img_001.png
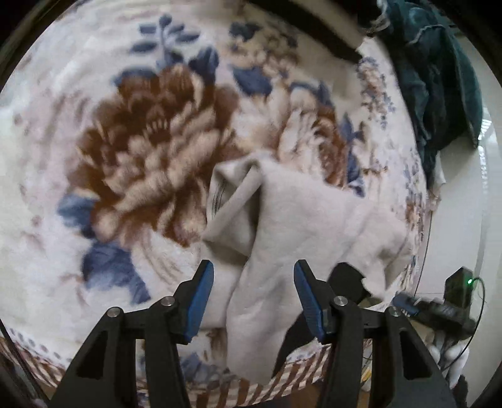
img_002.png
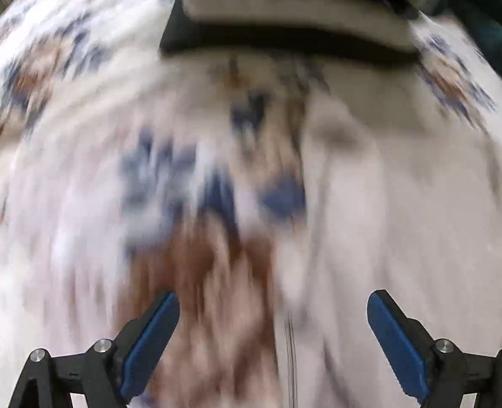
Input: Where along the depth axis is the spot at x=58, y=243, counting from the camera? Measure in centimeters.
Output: 18 cm
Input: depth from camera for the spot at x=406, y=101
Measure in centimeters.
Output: 25 cm
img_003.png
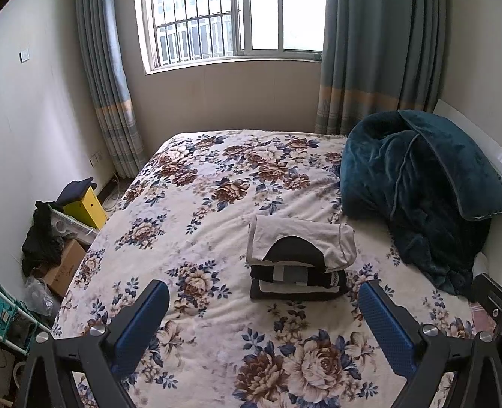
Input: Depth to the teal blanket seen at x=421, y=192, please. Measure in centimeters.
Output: 71 cm
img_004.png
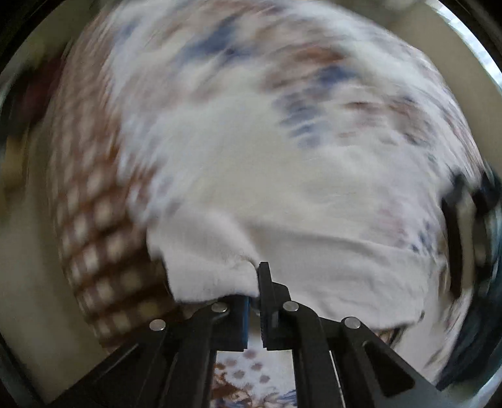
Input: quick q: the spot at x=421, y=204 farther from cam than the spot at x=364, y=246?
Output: yes
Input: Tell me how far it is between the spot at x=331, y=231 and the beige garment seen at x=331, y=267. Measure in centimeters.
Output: 3 cm
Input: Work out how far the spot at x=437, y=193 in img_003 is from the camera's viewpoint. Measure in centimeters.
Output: 69 cm
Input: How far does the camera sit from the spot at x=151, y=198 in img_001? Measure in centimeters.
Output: 13 cm
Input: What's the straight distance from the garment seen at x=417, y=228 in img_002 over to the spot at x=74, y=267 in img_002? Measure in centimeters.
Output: 32 cm
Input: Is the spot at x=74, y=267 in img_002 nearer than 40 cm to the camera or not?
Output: yes
